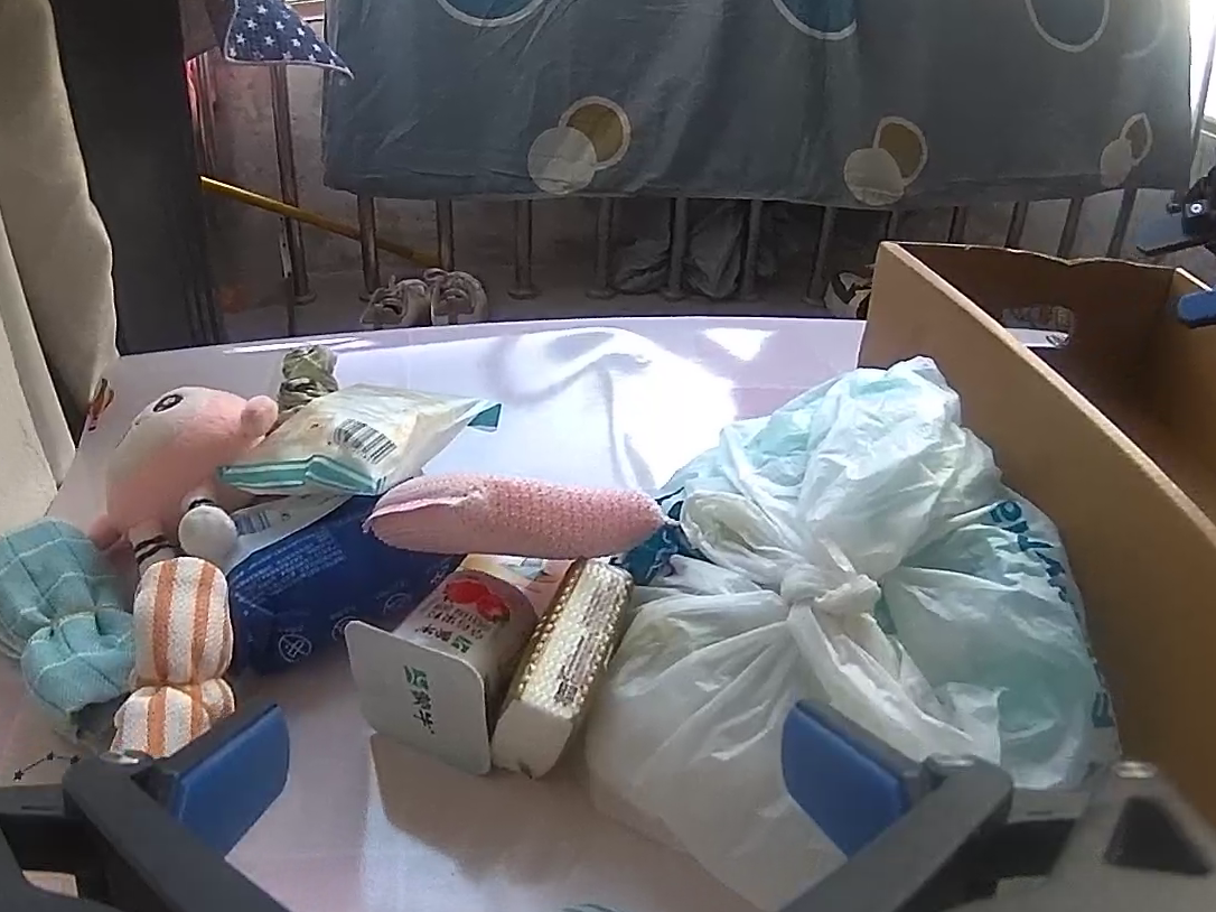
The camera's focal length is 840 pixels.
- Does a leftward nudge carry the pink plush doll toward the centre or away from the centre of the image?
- Away from the centre
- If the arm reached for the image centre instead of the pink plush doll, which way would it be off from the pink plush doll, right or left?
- Right
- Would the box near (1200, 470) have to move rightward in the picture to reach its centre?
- No
